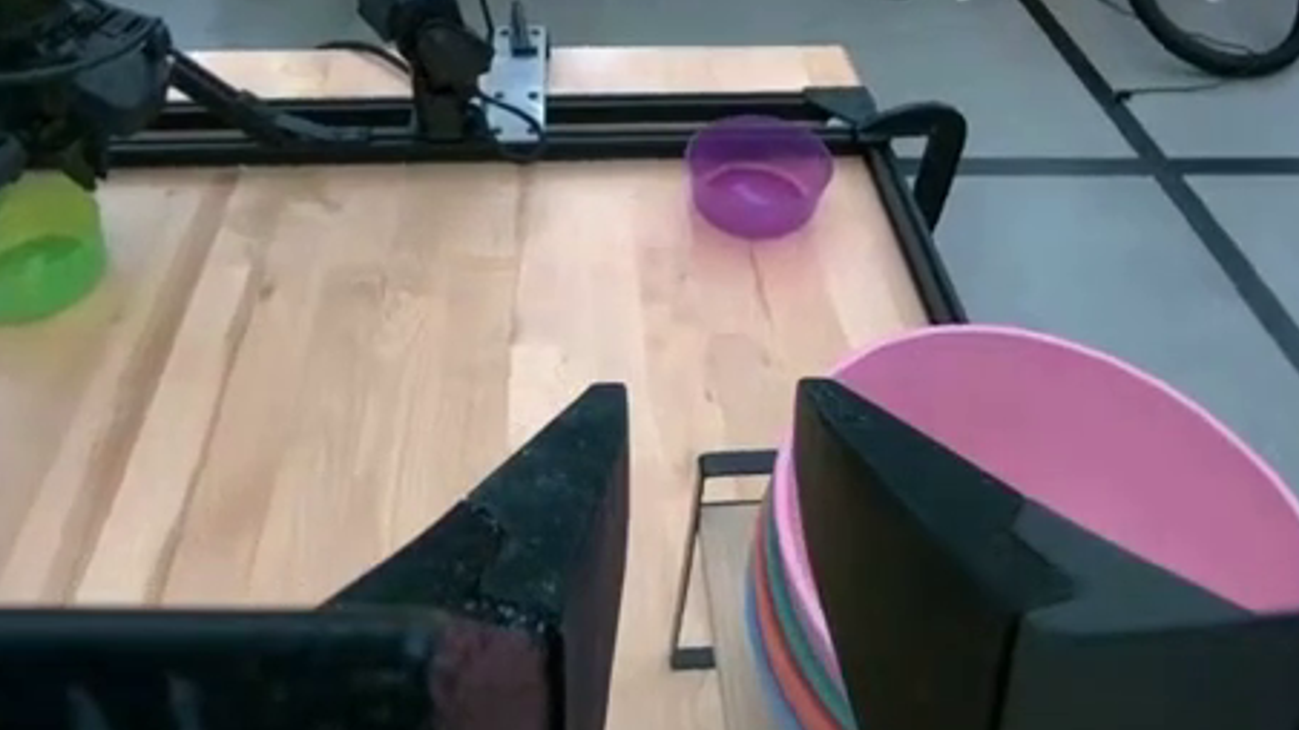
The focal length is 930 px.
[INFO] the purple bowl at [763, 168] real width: 111 mm
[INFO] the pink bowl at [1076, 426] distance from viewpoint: 300 mm
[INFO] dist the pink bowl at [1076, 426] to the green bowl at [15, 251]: 689 mm
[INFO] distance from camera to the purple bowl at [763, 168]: 787 mm
